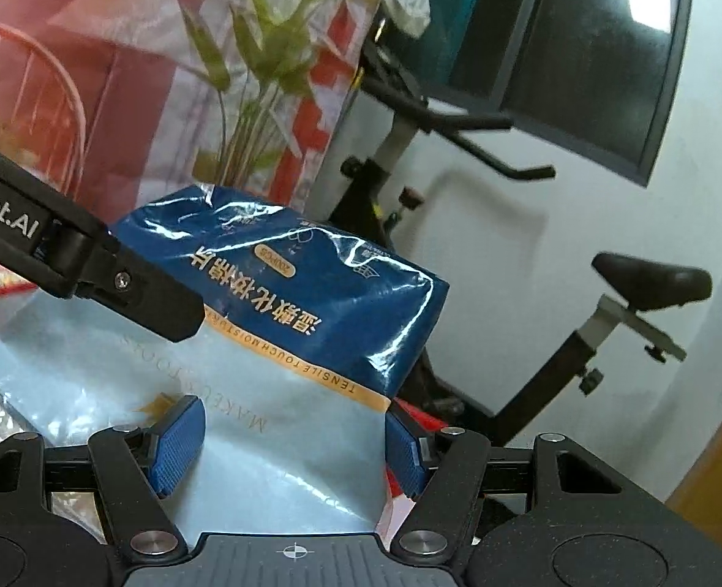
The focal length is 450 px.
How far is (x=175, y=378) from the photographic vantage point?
142 millimetres

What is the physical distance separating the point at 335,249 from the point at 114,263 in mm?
80

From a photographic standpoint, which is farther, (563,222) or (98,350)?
(563,222)

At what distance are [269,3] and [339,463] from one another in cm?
80.1

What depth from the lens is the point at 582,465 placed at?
79mm

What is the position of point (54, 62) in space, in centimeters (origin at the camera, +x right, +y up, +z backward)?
(-40.6, 32.7, -46.4)

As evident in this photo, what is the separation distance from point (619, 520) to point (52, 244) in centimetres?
12.2

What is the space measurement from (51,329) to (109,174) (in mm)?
593

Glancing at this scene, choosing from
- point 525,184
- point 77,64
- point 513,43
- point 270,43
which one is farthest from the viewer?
point 513,43

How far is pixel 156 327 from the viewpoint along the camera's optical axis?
12.8 centimetres

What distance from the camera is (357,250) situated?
162 millimetres

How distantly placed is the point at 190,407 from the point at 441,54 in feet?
5.378

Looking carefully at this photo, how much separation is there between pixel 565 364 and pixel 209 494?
2.671 ft

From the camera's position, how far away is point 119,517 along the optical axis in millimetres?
56

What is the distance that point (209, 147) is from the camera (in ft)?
2.455

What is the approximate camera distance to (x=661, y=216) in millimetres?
934

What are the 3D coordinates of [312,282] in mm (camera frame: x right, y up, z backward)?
(-17, 4, -156)

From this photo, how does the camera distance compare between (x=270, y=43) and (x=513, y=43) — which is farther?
(x=513, y=43)

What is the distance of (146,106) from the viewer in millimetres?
617

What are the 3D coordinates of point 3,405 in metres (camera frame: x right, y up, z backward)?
(-0.131, -0.042, -0.128)

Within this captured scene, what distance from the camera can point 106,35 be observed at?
50.3cm

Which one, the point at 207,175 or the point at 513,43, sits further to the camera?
the point at 513,43

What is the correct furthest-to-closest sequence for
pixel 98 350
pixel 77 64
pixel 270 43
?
pixel 270 43 > pixel 77 64 > pixel 98 350
